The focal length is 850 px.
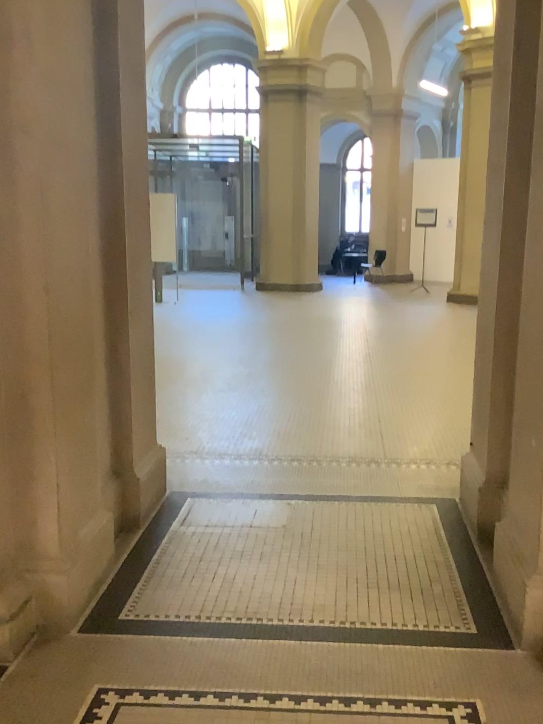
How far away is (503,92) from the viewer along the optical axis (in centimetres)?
384

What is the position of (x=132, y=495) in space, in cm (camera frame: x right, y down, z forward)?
(-66, 64, 410)

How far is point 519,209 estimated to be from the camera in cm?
379

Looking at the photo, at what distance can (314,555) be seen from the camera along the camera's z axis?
3860mm

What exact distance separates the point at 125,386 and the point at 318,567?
47.5 inches

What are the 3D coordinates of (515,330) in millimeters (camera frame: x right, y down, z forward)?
(1128, -148, 3914)

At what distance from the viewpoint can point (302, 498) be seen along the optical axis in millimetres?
4562

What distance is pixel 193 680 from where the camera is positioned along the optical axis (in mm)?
2803

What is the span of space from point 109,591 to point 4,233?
4.89 ft

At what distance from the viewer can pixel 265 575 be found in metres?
3.65

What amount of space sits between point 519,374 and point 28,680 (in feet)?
7.80

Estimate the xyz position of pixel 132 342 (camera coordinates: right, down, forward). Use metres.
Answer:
(-0.67, -0.09, 4.20)

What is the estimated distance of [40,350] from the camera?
315 centimetres

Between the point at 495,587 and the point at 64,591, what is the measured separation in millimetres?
1729

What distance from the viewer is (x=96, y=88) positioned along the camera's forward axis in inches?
134

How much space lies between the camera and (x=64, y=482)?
10.9 ft
